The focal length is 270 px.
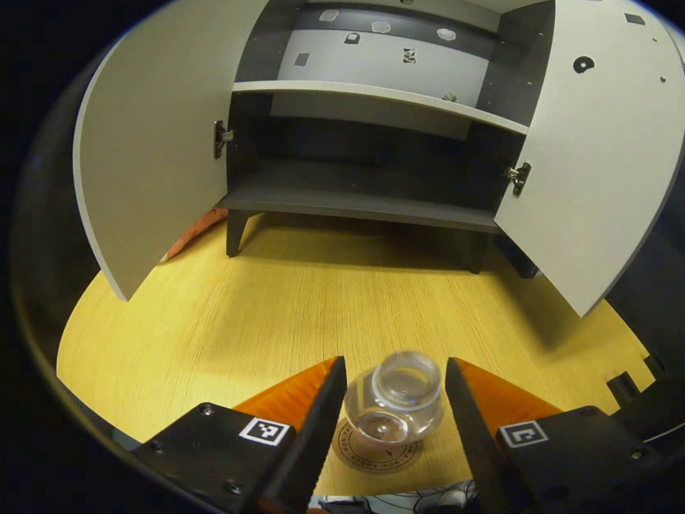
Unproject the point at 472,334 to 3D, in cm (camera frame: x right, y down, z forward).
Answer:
(16.8, 12.0, 30.6)

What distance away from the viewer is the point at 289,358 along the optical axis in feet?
0.923

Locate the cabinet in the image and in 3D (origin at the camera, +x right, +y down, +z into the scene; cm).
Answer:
(368, 199), at (3.6, -9.6, 37.5)

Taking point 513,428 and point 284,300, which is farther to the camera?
point 284,300

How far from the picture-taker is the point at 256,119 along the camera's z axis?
41.0 cm

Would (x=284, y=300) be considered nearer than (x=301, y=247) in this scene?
Yes

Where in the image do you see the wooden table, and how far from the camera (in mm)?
(245, 315), 333 mm

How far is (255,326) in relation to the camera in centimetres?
31.7

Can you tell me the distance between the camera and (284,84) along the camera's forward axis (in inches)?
10.16

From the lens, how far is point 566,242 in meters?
0.210

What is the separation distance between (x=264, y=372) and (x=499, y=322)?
0.324 m

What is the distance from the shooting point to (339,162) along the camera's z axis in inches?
21.43

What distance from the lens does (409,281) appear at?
39.8 cm

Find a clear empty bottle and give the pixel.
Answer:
(395, 400)

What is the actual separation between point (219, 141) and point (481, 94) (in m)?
0.562

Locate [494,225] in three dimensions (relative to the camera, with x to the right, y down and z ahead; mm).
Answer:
(226, -54, 344)

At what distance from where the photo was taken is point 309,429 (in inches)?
3.17

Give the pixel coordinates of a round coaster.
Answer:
(377, 454)

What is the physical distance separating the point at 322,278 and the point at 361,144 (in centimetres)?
34.5

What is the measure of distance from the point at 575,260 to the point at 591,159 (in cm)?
13.3
